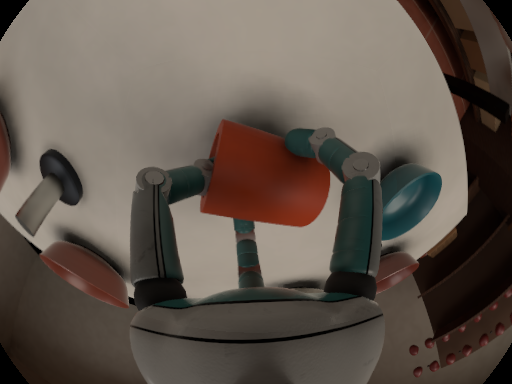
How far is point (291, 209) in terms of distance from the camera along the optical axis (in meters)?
0.116

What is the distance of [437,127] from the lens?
0.456 ft

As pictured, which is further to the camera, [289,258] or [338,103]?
[289,258]

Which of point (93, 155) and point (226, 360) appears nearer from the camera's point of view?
point (226, 360)

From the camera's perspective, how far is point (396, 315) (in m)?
2.446

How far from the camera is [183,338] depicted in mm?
24

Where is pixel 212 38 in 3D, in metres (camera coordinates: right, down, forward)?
(-0.032, -0.114, 0.096)

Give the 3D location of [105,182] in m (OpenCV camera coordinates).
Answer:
(-0.193, -0.012, 0.173)

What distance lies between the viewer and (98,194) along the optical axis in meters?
0.184

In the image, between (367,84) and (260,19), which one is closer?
(260,19)

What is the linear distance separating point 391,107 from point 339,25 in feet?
0.317

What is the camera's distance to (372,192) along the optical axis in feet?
0.193

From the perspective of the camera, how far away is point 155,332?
0.094 feet

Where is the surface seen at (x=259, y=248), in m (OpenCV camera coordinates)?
(0.006, 0.089, 0.274)

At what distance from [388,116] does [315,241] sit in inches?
8.33

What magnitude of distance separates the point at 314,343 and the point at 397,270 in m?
0.405

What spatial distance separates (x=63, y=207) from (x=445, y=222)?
0.944 metres

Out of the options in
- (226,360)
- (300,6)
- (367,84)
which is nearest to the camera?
(226,360)

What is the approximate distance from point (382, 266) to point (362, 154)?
1.227 feet

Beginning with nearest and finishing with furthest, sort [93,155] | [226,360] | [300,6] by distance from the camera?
[226,360] → [300,6] → [93,155]

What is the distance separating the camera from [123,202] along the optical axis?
7.74 inches

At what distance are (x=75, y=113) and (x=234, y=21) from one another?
0.186 metres

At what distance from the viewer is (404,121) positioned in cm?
14.0
